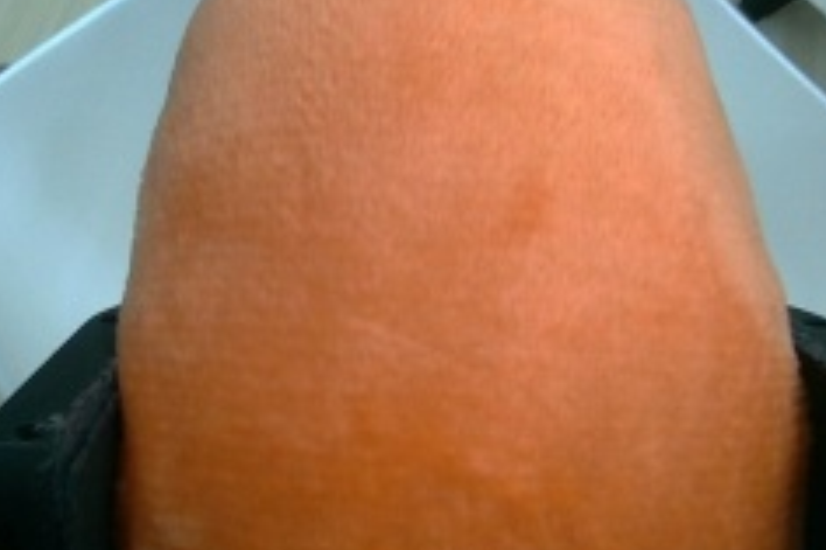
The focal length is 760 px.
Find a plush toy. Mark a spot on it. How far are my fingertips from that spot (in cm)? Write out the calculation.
Where the fingertips would meet: at (450, 345), depth ≈ 11.4 cm
Plush toy: at (463, 404), depth ≈ 6.2 cm
Forward = object depth - fingertip depth = 6.2 - 11.4 = -5.2 cm
Right of the fingertips ≈ -0.3 cm
Down from the fingertips ≈ 0.2 cm
Distance = √(forward² + right² + down²) = √((-5.2)² + (-0.3)² + 0.2²) = 5.2 cm
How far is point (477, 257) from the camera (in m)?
0.064
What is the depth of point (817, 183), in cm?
26.9
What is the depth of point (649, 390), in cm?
6.5
